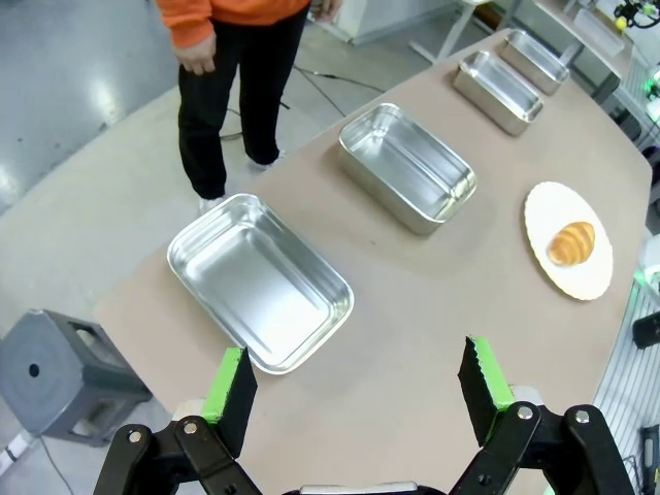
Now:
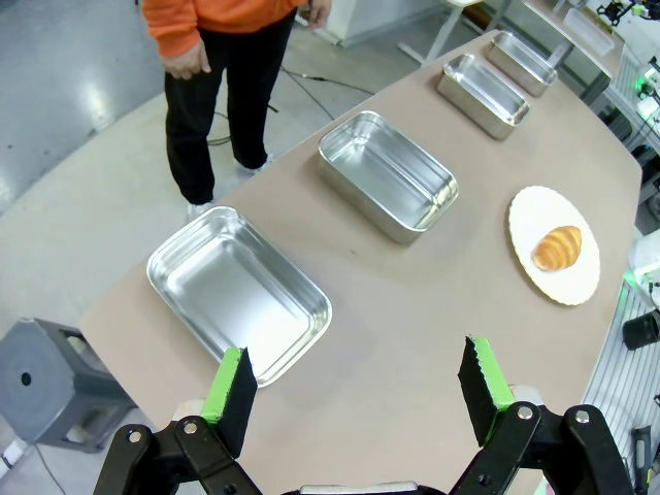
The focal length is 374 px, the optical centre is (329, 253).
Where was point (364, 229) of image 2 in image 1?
[383, 220]
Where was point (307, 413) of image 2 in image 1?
[327, 402]
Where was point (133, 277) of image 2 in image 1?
[149, 266]
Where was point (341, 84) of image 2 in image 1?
[353, 81]
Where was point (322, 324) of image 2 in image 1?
[342, 313]
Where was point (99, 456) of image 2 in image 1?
[105, 450]
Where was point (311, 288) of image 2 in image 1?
[333, 276]
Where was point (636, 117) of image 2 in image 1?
[646, 118]
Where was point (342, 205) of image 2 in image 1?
[362, 196]
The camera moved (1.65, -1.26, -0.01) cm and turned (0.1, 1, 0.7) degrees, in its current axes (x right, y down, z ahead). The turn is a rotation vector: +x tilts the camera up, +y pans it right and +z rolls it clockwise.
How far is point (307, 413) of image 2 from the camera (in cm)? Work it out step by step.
Same point in image 1: (327, 402)
Lens distortion: too large to triangulate
Estimated depth ≈ 38.9 cm
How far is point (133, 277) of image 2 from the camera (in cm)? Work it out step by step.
Same point in image 1: (149, 266)
Lens distortion: too large to triangulate
Estimated depth ≈ 39.8 cm
